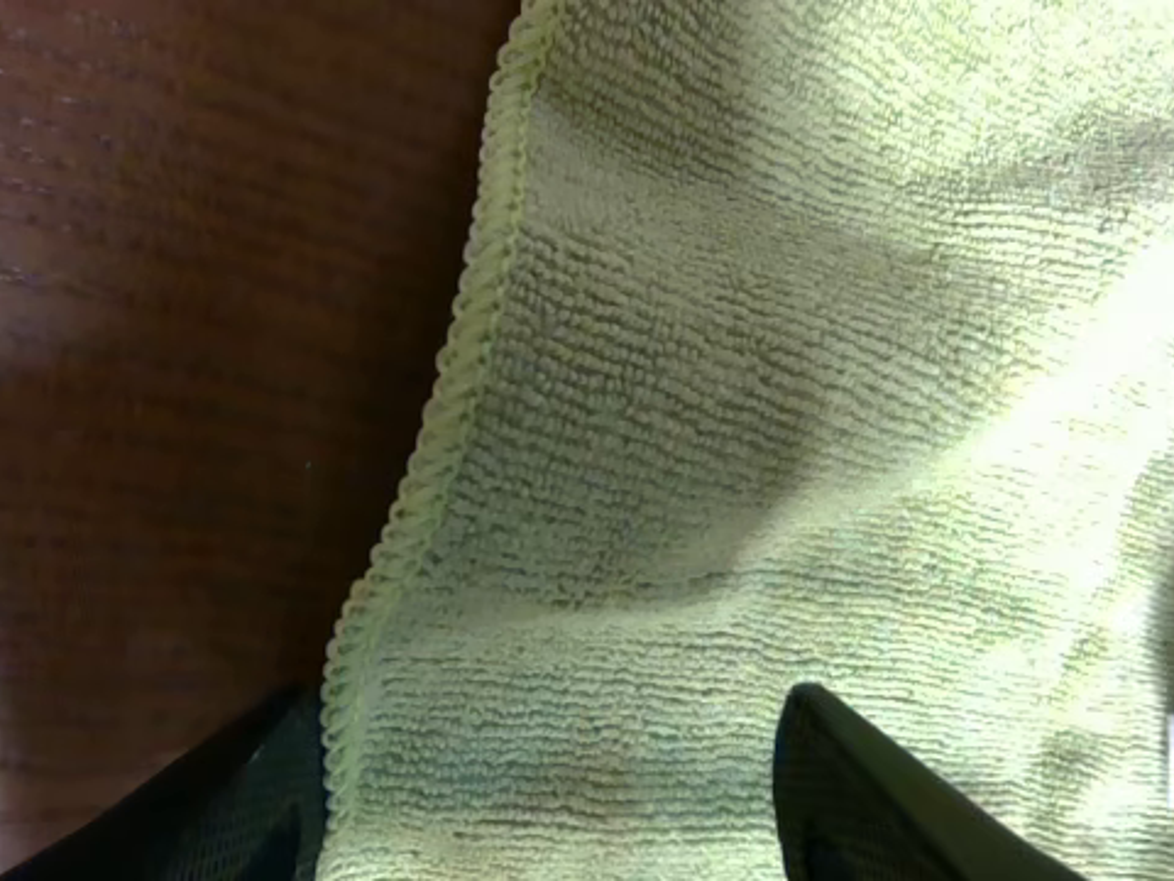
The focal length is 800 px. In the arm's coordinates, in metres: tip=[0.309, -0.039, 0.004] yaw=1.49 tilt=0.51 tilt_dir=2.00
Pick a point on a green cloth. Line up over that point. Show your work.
Green cloth: pixel (874, 412)
Where the gripper would land: (485, 661)
Error right in the image ≈ 0.067 m
Error up in the image ≈ 0.030 m
Image right, in the arm's axes = (cos(yaw), sin(yaw)) = (cos(1.49), sin(1.49)) = (0.081, 0.997)
Image up, in the arm's axes = (-sin(yaw), cos(yaw)) = (-0.997, 0.081)
Move = error right × image right + error up × image up = 0.067 × (0.081, 0.997) + 0.030 × (-0.997, 0.081) = (-0.024, 0.069) m
Target = tip + move = (0.309, -0.039) + (-0.024, 0.069) = (0.285, 0.030) m
Length of the move = √((-0.024)² + 0.069²) = 0.073 m
Already lined up (within 0.02 m)? 0.073 ≥ 0.02, so no
